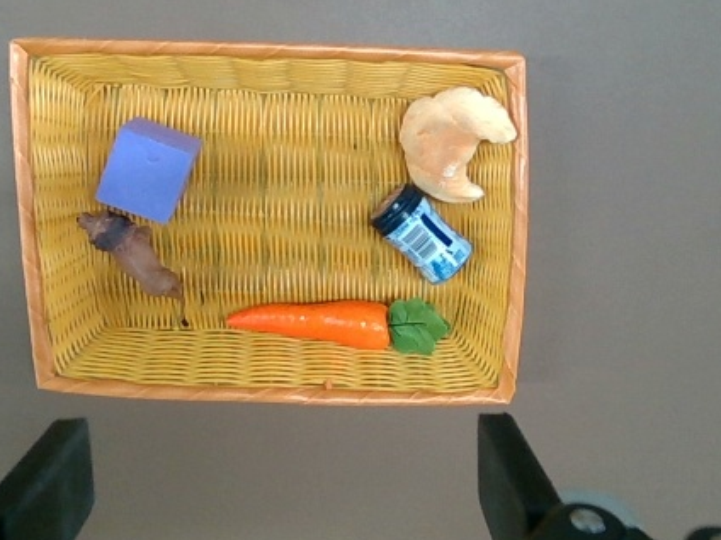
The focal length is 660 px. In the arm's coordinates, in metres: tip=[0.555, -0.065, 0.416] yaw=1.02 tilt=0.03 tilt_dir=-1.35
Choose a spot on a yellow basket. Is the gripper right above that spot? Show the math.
Yellow basket: pixel (295, 123)
Going straight down, the gripper lands at: (323, 189)
Offset right in the image ≈ -0.024 m
Offset up in the image ≈ 0.058 m
Image right, in the arm's axes = (cos(yaw), sin(yaw)) = (cos(1.02), sin(1.02)) = (0.523, 0.852)
Image up, in the arm's axes = (-sin(yaw), cos(yaw)) = (-0.852, 0.523)
Move = offset right · image right + offset up · image up = -0.024 · (0.523, 0.852) + 0.058 · (-0.852, 0.523) = (-0.062, 0.010) m
New position = tip + move = (0.555, -0.065) + (-0.062, 0.010) = (0.493, -0.055) m
Length of the move = √((-0.062)² + 0.010²) = 0.063 m
Lined up (within 0.02 m)? 0.063 ≥ 0.02, so no
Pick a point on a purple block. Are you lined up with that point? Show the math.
Purple block: pixel (150, 162)
Going straight down, the gripper lands at: (323, 189)
Offset right in the image ≈ -0.133 m
Offset up in the image ≈ 0.032 m
Image right, in the arm's axes = (cos(yaw), sin(yaw)) = (cos(1.02), sin(1.02)) = (0.523, 0.852)
Image up, in the arm's axes = (-sin(yaw), cos(yaw)) = (-0.852, 0.523)
Move = offset right · image right + offset up · image up = -0.133 · (0.523, 0.852) + 0.032 · (-0.852, 0.523) = (-0.097, -0.097) m
New position = tip + move = (0.555, -0.065) + (-0.097, -0.097) = (0.458, -0.162) m
Length of the move = √((-0.097)² + (-0.097)²) = 0.137 m
Lined up (within 0.02 m)? 0.137 ≥ 0.02, so no
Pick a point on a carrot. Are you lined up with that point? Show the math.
Carrot: pixel (354, 323)
Going straight down, the gripper lands at: (323, 189)
Offset right in the image ≈ 0.025 m
Offset up in the image ≈ -0.113 m
Image right, in the arm's axes = (cos(yaw), sin(yaw)) = (cos(1.02), sin(1.02)) = (0.523, 0.852)
Image up, in the arm's axes = (-sin(yaw), cos(yaw)) = (-0.852, 0.523)
Move = offset right · image right + offset up · image up = 0.025 · (0.523, 0.852) + (-0.113) · (-0.852, 0.523) = (0.109, -0.038) m
New position = tip + move = (0.555, -0.065) + (0.109, -0.038) = (0.664, -0.103) m
Length of the move = √(0.109² + (-0.038)²) = 0.115 m
Lined up (within 0.02 m)? 0.115 ≥ 0.02, so no
